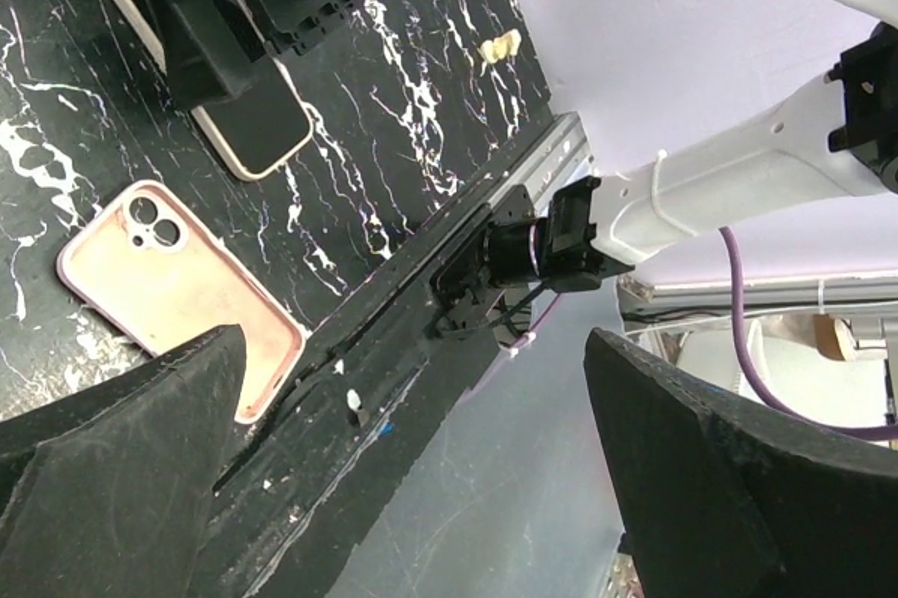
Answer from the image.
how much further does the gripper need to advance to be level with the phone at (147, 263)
About 5.3 inches.
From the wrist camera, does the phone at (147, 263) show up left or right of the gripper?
Left.
